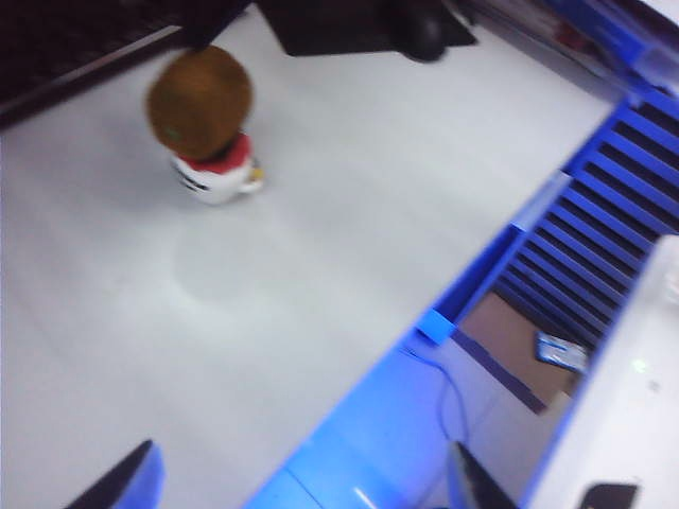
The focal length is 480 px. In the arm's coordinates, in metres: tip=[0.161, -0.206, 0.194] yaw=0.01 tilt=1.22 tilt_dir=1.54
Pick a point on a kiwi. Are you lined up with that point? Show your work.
Kiwi: at (199, 101)
Spot straight below the gripper: below the image
Offset right in the image ≈ -0.069 m
Offset up in the image ≈ 0.207 m
Image right, in the arm's axes = (cos(yaw), sin(yaw)) = (cos(0.01), sin(0.01)) = (1.000, 0.010)
Image up, in the arm's axes = (-sin(yaw), cos(yaw)) = (-0.010, 1.000)
Move = offset right * image right + offset up * image up = -0.069 * (1.000, 0.010) + 0.207 * (-0.010, 1.000) = (-0.071, 0.206) m
New position = tip + move = (0.161, -0.206) + (-0.071, 0.206) = (0.090, 0.000) m
Distance to move = sqrt((-0.071)^2 + 0.206^2) = 0.218 m
Lined up (within 0.02 m)? 0.218 >= 0.02, so no
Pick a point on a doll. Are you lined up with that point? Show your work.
Doll: at (218, 175)
Spot straight below the gripper: below the image
Offset right in the image ≈ -0.065 m
Offset up in the image ≈ 0.216 m
Image right, in the arm's axes = (cos(yaw), sin(yaw)) = (cos(0.01), sin(0.01)) = (1.000, 0.010)
Image up, in the arm's axes = (-sin(yaw), cos(yaw)) = (-0.010, 1.000)
Move = offset right * image right + offset up * image up = -0.065 * (1.000, 0.010) + 0.216 * (-0.010, 1.000) = (-0.067, 0.215) m
New position = tip + move = (0.161, -0.206) + (-0.067, 0.215) = (0.094, 0.009) m
Distance to move = sqrt((-0.067)^2 + 0.215^2) = 0.225 m
Lined up (within 0.02 m)? 0.225 >= 0.02, so no
